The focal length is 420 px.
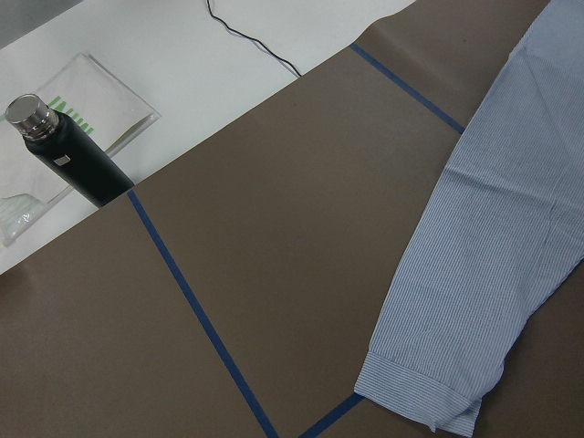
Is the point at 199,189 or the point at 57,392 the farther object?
the point at 199,189

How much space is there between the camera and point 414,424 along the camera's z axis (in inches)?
16.22

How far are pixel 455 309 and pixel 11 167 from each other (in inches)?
31.85

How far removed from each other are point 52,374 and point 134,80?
0.596m

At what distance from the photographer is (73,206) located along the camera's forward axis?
0.732m

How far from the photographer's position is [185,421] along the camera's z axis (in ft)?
1.476

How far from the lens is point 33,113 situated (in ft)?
1.765

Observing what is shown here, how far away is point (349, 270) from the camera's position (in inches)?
19.42

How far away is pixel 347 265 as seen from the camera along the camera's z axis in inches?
19.53

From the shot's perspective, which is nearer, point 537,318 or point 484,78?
point 537,318

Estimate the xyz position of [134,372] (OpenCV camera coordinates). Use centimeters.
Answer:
(-18.0, 17.2, 48.3)

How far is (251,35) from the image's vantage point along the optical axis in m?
0.868

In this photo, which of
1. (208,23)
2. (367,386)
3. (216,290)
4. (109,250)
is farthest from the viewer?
(208,23)

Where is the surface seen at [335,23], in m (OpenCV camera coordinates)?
(0.085, -0.392, 0.838)

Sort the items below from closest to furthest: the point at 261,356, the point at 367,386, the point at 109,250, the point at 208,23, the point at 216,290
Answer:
the point at 367,386 → the point at 261,356 → the point at 216,290 → the point at 109,250 → the point at 208,23

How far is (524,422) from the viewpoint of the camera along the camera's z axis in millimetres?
397

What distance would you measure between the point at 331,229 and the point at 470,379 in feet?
0.719

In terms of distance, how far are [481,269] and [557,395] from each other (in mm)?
138

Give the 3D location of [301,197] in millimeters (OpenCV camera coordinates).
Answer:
(12, -31, 548)

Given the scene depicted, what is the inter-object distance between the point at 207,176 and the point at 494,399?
431 mm

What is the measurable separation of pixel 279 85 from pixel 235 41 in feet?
0.543

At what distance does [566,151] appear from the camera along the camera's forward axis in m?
0.510

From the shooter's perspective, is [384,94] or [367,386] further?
[384,94]
